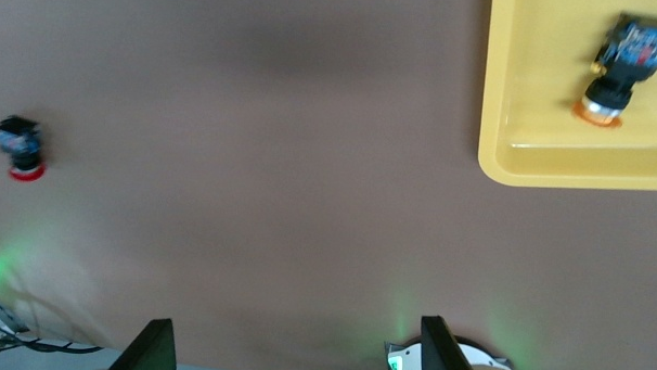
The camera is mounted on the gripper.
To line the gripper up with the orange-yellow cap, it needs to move 22.0 cm to the right.
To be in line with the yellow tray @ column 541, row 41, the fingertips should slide 17.8 cm to the right.
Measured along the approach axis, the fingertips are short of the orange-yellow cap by 16.1 cm.
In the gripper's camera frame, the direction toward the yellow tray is up.
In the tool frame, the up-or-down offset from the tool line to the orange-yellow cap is 8.5 cm up.
